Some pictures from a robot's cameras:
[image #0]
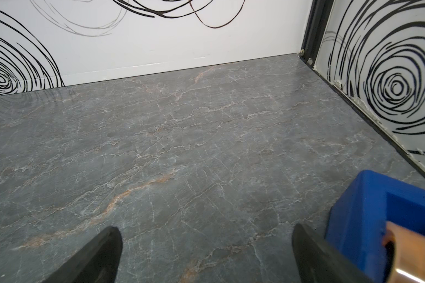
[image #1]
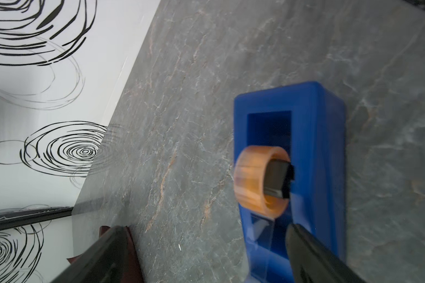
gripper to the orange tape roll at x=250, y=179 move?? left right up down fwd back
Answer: To get to the orange tape roll at x=250, y=179: 2.6 centimeters right, 1.3 centimeters up and 2.4 centimeters forward.
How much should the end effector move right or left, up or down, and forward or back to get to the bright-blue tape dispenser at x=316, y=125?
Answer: 5.7 centimeters right, 4.6 centimeters up and 2.6 centimeters forward from the fingertips.
